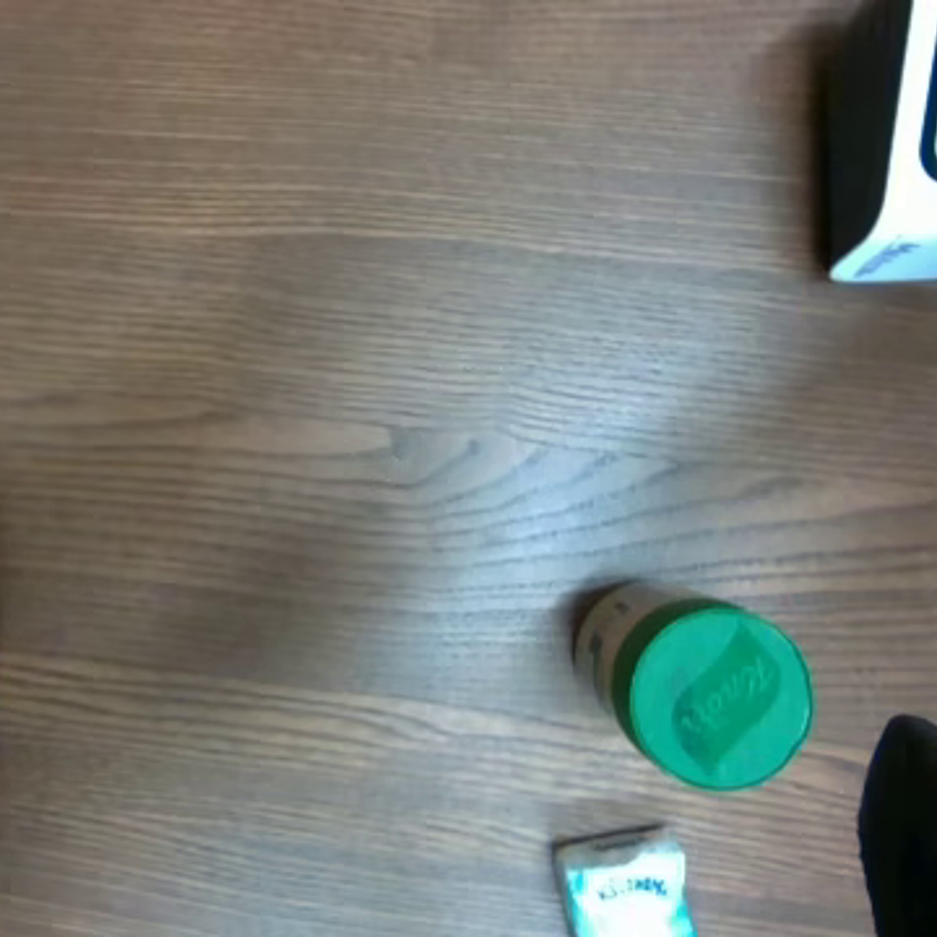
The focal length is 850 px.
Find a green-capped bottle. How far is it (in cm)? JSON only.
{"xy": [693, 665], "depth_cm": 29.8}
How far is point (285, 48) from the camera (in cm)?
39.4
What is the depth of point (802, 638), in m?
0.380
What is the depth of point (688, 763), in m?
0.298
